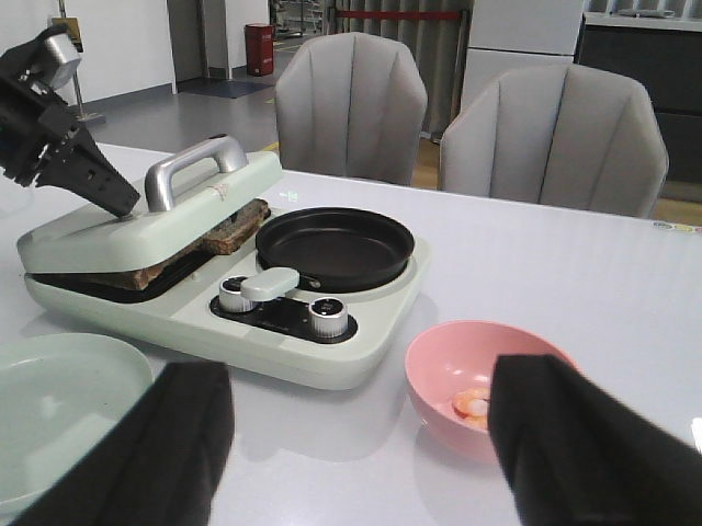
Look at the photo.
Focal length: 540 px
**Question:** The spot at pixel (305, 84): more than 28 in from the lens or not?
**Answer:** yes

**Question:** What's the distance from my viewpoint to the spot at pixel (314, 162) in inches?
**Answer:** 72.6

**Question:** Could you estimate how far the spot at pixel (610, 95) is from the camera in inches?
**Answer:** 47.4

**Question:** Depth to the spot at pixel (531, 493), please. Use inches.
**Answer:** 3.8

